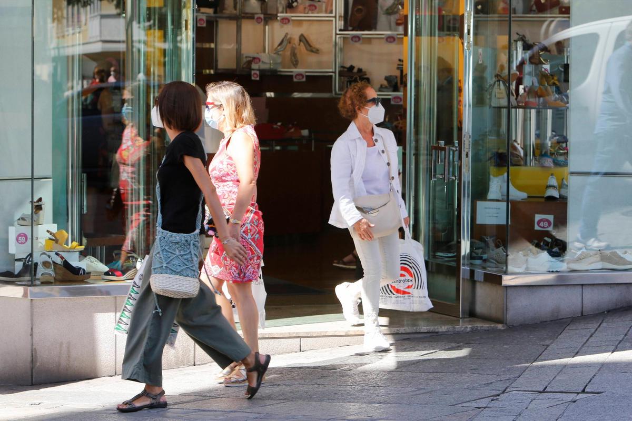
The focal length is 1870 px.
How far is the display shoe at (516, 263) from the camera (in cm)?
1425.8
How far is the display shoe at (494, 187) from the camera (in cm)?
1452.3
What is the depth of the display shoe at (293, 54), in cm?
2781.2
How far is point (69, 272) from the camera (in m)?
12.391
